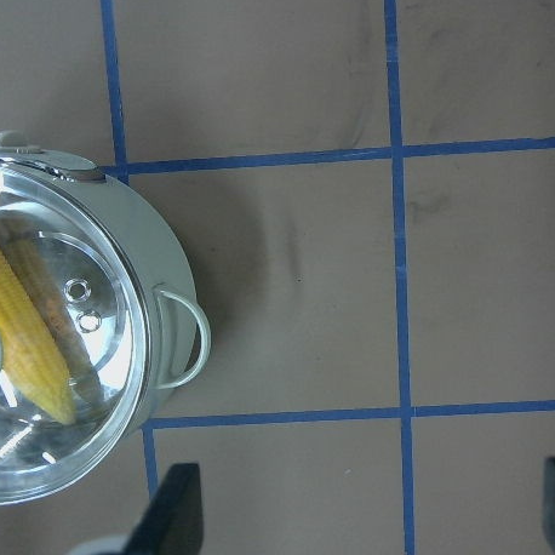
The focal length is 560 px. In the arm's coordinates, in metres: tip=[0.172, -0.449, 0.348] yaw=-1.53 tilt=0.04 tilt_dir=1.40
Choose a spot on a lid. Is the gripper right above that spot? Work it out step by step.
Lid: pixel (41, 339)
Where the gripper would land: (354, 296)
Error right in the picture ≈ -0.241 m
Error up in the picture ≈ -0.019 m
Picture right, in the arm's axes = (cos(yaw), sin(yaw)) = (cos(-1.53), sin(-1.53)) = (0.041, -0.999)
Picture up, in the arm's axes = (-sin(yaw), cos(yaw)) = (0.999, 0.041)
Move = error right · picture right + error up · picture up = -0.241 · (0.041, -0.999) + (-0.019) · (0.999, 0.041) = (-0.029, 0.240) m
Goal = tip + move = (0.172, -0.449) + (-0.029, 0.240) = (0.143, -0.209) m
Length of the move = √((-0.029)² + 0.240²) = 0.242 m
Lined up (within 0.02 m)? 0.242 ≥ 0.02, so no
